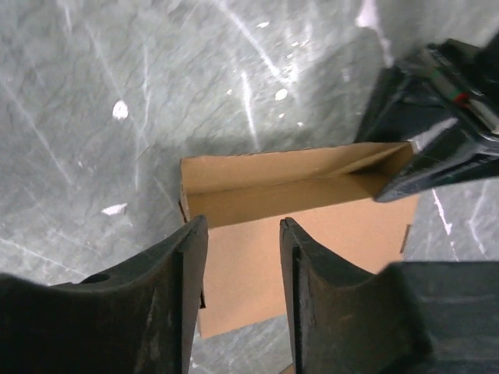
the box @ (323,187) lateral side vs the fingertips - Right.
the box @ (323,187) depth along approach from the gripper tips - 7 cm.
